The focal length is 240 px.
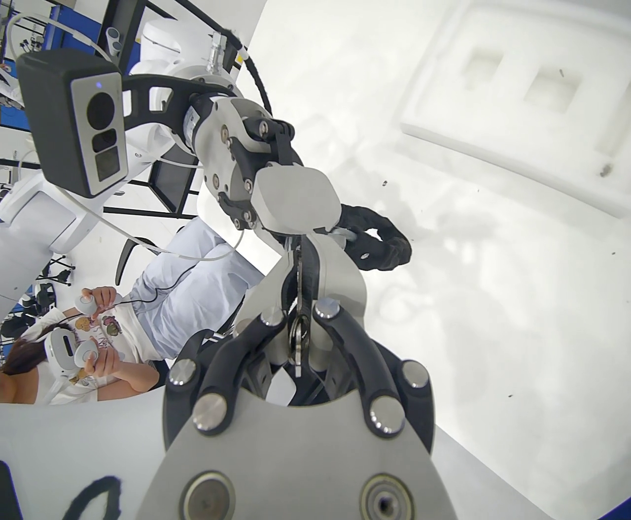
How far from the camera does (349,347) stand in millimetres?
70

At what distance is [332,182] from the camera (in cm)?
45.5

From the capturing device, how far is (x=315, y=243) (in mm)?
108

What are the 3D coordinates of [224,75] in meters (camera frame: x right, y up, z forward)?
(-0.074, 0.151, 0.199)

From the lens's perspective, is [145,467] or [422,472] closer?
[422,472]

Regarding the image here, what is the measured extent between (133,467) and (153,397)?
0.106 meters

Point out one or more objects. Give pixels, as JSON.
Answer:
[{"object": "key", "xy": [298, 289]}]

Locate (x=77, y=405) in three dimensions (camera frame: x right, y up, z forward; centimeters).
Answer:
(-29.5, -20.4, 27.0)

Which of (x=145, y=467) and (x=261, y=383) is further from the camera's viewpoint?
(x=145, y=467)

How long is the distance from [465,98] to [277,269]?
379 mm

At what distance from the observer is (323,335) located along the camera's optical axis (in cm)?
8.0

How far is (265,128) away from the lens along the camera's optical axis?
0.139m

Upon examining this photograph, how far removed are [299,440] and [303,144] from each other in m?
0.503

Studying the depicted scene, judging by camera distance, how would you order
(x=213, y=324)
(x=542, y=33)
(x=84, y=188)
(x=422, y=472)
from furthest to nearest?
(x=213, y=324) > (x=542, y=33) > (x=84, y=188) > (x=422, y=472)

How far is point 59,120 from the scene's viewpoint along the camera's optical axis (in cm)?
9.7

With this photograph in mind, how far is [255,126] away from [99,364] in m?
0.903

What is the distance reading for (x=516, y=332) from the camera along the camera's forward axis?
1.014 feet

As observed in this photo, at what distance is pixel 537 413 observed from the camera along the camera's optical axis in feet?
0.958
